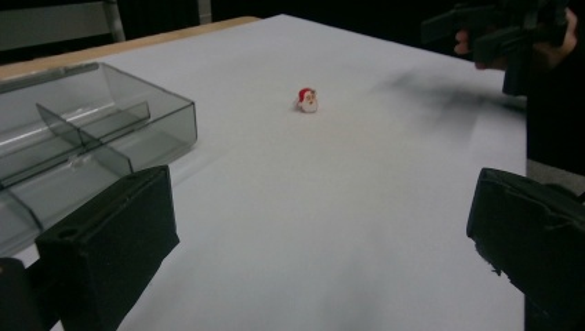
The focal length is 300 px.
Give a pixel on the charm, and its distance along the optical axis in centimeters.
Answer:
[308,99], 32.4 centimeters

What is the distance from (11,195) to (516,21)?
0.432m

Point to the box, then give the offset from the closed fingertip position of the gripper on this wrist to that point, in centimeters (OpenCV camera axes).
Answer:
[83, 138], offset (-16.8, -2.8, 11.1)

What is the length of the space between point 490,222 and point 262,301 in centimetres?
12.3

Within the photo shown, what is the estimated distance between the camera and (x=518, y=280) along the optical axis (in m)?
0.070

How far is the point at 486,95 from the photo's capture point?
1.380 feet

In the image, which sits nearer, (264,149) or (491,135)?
(264,149)

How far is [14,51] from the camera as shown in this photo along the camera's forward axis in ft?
4.754

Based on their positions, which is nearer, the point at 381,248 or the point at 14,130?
the point at 381,248

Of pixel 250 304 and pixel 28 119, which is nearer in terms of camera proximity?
pixel 250 304

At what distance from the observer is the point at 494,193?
0.247ft

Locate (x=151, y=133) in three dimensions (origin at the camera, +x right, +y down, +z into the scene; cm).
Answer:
(-9.9, -2.3, 20.9)

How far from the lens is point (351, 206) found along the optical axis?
226 millimetres

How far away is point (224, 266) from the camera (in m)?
0.176

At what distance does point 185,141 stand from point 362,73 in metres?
0.299

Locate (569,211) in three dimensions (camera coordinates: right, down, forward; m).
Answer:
(0.056, 0.009, 0.060)

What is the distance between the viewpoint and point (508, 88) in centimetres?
36.9

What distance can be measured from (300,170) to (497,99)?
33.4 cm

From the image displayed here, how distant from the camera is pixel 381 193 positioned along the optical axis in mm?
240
